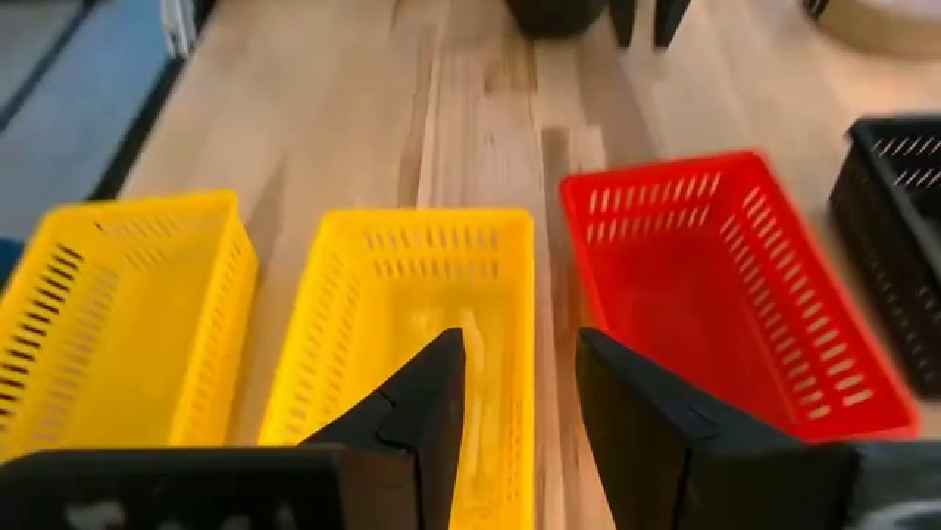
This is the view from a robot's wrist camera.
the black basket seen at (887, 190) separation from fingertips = 10.2 inches
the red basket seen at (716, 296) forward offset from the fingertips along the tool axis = 6.2 inches
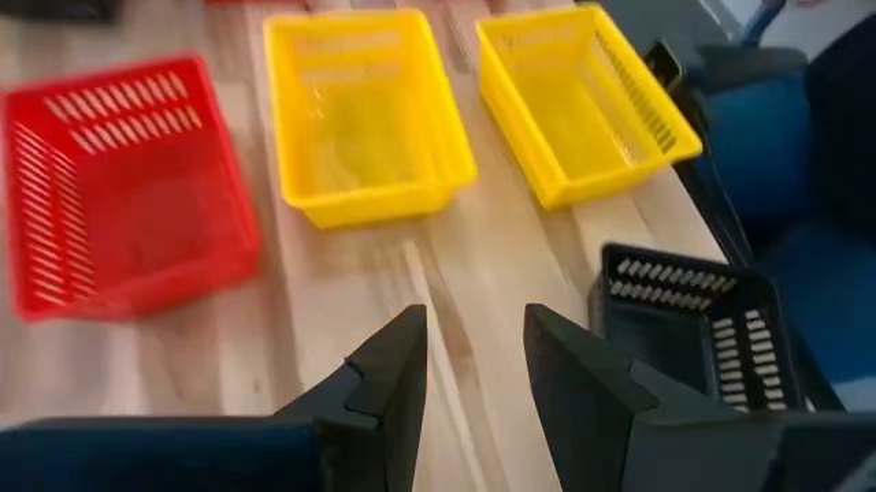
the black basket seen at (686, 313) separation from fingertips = 10.0 inches
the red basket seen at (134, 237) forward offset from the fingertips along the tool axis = 6.7 inches
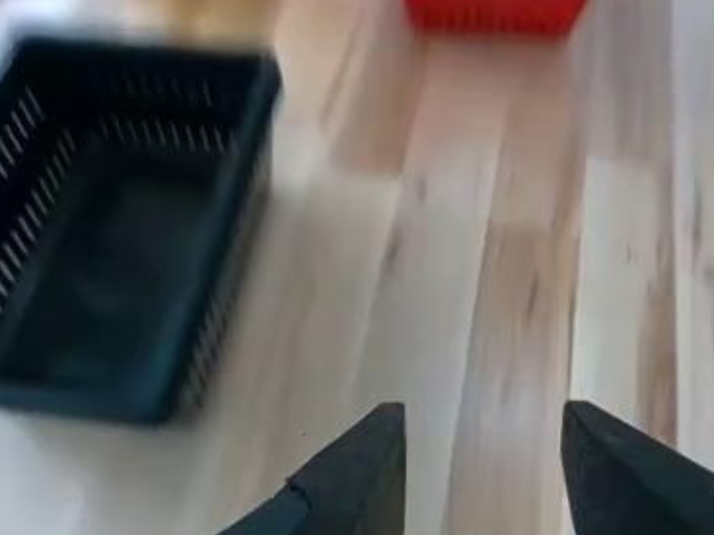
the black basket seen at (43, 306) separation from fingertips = 9.4 inches
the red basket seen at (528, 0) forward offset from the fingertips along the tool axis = 10.5 inches
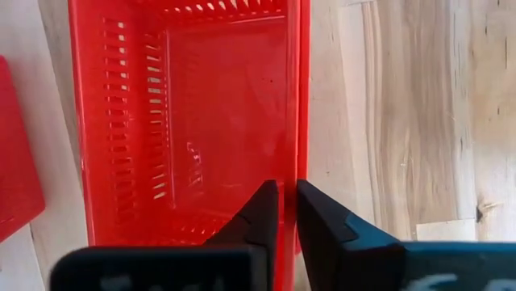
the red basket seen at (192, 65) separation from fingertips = 5.0 inches
